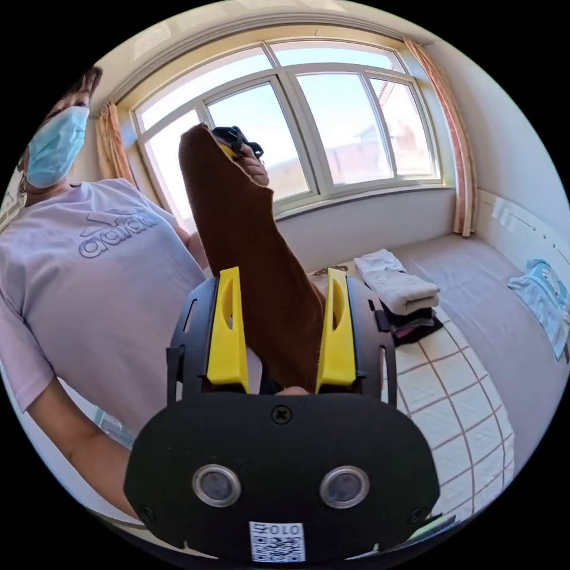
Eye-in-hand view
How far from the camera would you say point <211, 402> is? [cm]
Roughly 5 cm
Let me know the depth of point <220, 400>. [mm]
Roughly 47 mm
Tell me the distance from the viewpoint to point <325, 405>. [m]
Roughly 0.05 m
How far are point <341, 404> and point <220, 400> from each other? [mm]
Roughly 41 mm
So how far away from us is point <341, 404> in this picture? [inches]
Roughly 2 in
